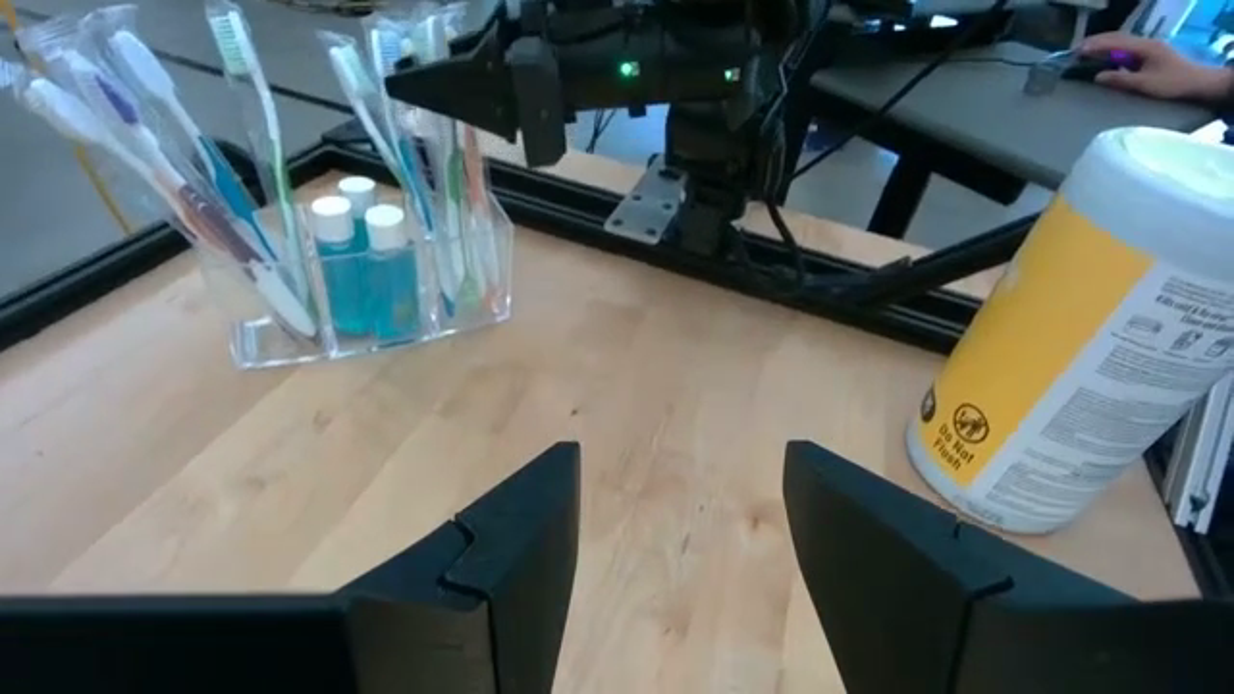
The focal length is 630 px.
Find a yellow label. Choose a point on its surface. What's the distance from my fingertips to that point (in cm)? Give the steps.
Where the fingertips would meet: at (679, 462), depth ≈ 11.0 cm
Yellow label: at (1069, 280), depth ≈ 29.6 cm
Ahead = object depth - fingertip depth = 29.6 - 11.0 = 18.6 cm
Right of the fingertips ≈ 20.4 cm
Down from the fingertips ≈ -5.4 cm
Total distance = √(ahead² + right² + down²) = √(18.6² + 20.4² + (-5.4)²) = 28.1 cm
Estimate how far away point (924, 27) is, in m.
0.983
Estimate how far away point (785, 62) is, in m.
0.452
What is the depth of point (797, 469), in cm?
10.0
